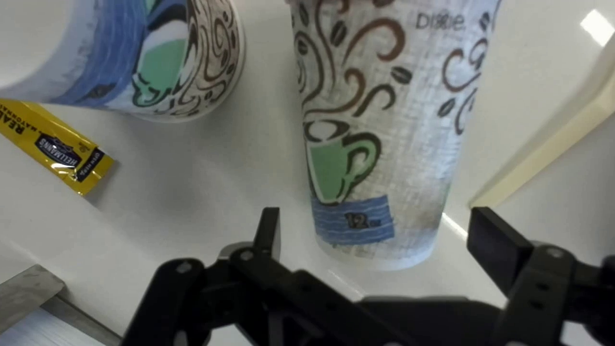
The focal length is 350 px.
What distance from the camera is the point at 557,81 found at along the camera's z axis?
7.33 inches

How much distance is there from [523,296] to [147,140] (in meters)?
0.192

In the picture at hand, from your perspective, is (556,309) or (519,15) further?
(519,15)

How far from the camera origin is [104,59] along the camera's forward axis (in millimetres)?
97

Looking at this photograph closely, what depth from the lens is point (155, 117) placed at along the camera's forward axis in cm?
18.5

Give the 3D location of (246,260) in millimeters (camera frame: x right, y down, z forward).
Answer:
(-20, 27, 113)

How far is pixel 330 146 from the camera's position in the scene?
0.135 m

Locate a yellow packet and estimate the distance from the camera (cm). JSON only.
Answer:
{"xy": [57, 148], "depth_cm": 19.5}

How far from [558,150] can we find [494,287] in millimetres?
87

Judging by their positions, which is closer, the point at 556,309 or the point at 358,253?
the point at 556,309

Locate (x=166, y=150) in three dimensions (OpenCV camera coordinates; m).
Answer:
(-0.082, -0.014, 0.203)

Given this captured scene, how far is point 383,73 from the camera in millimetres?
115

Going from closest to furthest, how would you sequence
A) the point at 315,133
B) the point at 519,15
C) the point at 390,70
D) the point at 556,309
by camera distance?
the point at 556,309 → the point at 390,70 → the point at 315,133 → the point at 519,15

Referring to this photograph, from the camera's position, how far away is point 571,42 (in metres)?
0.182

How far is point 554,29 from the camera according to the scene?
7.13 inches

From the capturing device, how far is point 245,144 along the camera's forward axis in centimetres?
20.1

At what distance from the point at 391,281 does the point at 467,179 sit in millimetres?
75

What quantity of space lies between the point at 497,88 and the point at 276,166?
0.127 metres
